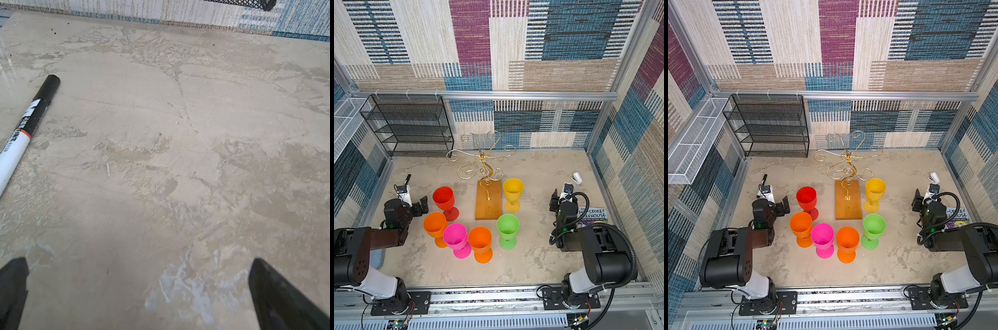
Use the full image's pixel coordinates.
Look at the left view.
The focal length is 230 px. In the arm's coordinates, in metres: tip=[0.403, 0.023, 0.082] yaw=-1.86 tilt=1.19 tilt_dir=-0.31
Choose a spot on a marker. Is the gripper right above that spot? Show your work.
Marker: pixel (18, 142)
Where the gripper would land: (127, 302)
Gap right in the image ≈ -0.096 m
Gap up in the image ≈ 0.106 m
Image right, in the arm's axes = (cos(yaw), sin(yaw)) = (cos(-1.86), sin(-1.86)) = (-0.285, -0.958)
Image up, in the arm's axes = (-sin(yaw), cos(yaw)) = (0.958, -0.285)
Move = gap right · image right + gap up · image up = -0.096 · (-0.285, -0.958) + 0.106 · (0.958, -0.285) = (0.129, 0.062) m
Target = tip + move = (0.403, 0.023) + (0.129, 0.062) = (0.532, 0.085) m
Length of the move = √(0.129² + 0.062²) = 0.143 m
Lined up (within 0.02 m)? 0.143 ≥ 0.02, so no
